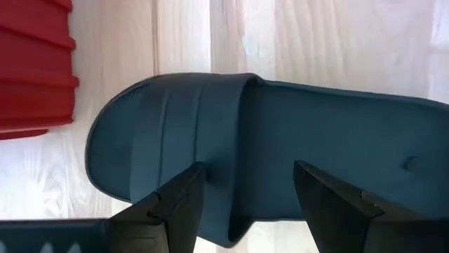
What's the straight-line gap from fingertip to the strap at column 175, row 133? Tell me briefly.

4.2 centimeters in a straight line.

Where does the footbed at column 337, row 140 sit, left or right, with respect to the gripper? Tell me briefly.

Going by the photo, right.

Please tell me the depth of the footbed at column 337, row 140 as seen from the camera. Tell me briefly.

Approximately 14.0 centimeters.

